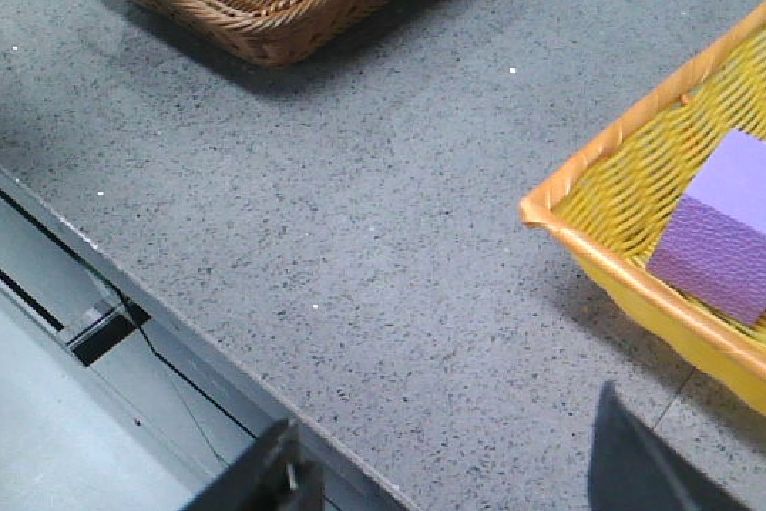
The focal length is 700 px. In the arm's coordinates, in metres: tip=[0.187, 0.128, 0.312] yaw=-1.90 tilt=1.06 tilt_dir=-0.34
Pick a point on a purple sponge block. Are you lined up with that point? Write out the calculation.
Purple sponge block: at (748, 227)
Going straight down, the gripper lands: below the image
Offset right in the image ≈ 0.136 m
Offset up in the image ≈ 0.170 m
Image right, in the arm's axes = (cos(yaw), sin(yaw)) = (cos(-1.90), sin(-1.90)) = (-0.323, -0.946)
Image up, in the arm's axes = (-sin(yaw), cos(yaw)) = (0.946, -0.323)
Move = offset right * image right + offset up * image up = 0.136 * (-0.323, -0.946) + 0.170 * (0.946, -0.323) = (0.117, -0.184) m
Goal = tip + move = (0.187, 0.128) + (0.117, -0.184) = (0.304, -0.056) m
Distance to move = sqrt(0.117^2 + (-0.184)^2) = 0.218 m
Lined up (within 0.02 m)? 0.218 >= 0.02, so no
